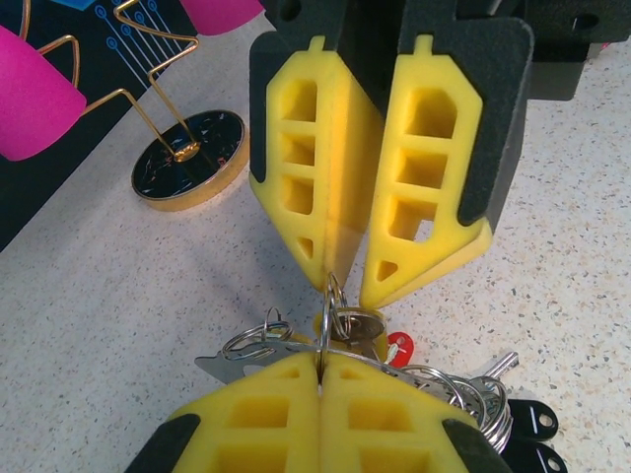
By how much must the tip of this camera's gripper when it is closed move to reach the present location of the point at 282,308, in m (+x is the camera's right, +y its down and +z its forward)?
(-0.028, 0.026, 0.224)

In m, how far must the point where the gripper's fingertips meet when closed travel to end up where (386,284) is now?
0.028

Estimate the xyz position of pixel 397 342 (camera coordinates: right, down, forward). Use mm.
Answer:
(57, 74, 265)

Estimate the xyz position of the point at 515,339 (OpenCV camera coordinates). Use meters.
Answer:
(0.129, 0.067, 0.247)

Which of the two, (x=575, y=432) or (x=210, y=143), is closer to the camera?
(x=575, y=432)

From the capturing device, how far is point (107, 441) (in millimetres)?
298

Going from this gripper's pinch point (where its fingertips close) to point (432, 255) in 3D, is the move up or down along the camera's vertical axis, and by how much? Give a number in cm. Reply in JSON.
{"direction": "up", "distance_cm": 3.0}

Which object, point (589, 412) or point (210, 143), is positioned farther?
point (210, 143)

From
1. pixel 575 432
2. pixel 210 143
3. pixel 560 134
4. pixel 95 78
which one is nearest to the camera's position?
pixel 575 432

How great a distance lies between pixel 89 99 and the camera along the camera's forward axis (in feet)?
1.934

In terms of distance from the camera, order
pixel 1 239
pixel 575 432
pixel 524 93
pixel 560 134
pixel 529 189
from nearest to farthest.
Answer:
pixel 524 93, pixel 575 432, pixel 529 189, pixel 560 134, pixel 1 239

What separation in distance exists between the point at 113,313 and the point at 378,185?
368mm

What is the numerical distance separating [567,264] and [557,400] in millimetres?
93

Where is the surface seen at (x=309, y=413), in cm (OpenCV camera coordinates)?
(-0.1, 3.0, 6.5)

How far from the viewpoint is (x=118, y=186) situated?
50.8cm

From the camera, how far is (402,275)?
92mm

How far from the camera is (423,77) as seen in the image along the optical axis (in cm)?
8.0

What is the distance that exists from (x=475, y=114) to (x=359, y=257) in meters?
0.253

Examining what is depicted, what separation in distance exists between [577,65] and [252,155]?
9.0 centimetres

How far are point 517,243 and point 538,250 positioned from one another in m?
0.015

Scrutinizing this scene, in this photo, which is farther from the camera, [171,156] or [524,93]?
[171,156]

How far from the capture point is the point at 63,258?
0.455 meters

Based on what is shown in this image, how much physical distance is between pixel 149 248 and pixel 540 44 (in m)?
0.401

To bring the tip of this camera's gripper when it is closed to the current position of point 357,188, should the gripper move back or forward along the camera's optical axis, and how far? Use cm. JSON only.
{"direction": "forward", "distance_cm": 1.8}

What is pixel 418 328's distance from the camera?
27.2 cm

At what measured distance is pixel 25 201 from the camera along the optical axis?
1.735 ft

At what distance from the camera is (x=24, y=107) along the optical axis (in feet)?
0.953
